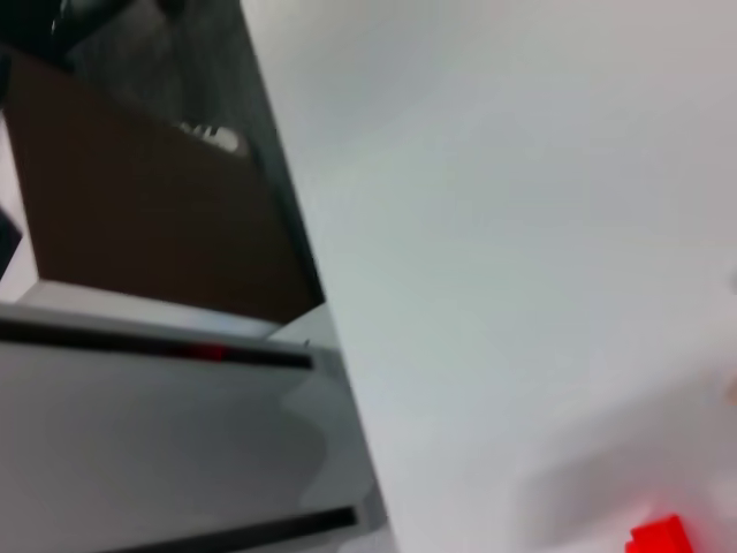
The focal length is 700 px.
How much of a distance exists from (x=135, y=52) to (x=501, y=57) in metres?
1.580

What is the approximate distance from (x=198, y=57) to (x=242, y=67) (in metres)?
0.144

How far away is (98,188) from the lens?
2.868 feet

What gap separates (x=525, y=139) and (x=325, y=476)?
0.457m

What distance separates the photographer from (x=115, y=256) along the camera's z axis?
0.830 m

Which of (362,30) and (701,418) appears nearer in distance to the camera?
(701,418)

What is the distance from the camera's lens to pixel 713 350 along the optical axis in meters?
0.187

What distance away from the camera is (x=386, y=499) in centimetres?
23.6

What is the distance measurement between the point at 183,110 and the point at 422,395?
1.404 meters

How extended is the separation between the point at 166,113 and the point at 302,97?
4.453ft

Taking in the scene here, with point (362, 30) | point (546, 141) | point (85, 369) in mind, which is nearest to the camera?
point (546, 141)

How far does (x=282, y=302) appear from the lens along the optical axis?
3.583ft

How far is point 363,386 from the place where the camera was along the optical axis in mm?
246

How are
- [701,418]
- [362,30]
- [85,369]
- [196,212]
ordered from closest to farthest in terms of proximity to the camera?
[701,418] < [362,30] < [85,369] < [196,212]

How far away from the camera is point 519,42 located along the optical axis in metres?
0.231

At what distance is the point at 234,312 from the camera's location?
969 millimetres

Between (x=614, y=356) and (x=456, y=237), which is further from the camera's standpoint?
(x=456, y=237)

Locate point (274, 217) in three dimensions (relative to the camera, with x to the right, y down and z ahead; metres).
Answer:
(-0.180, -0.109, 1.237)

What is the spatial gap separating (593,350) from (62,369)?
0.366m

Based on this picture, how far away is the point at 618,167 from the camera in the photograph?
8.17 inches

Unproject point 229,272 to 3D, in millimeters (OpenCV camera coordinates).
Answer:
(-213, -9, 1014)

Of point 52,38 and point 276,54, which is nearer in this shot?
point 276,54

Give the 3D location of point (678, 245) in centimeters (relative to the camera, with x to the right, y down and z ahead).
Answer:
(8.4, -0.9, 19.6)
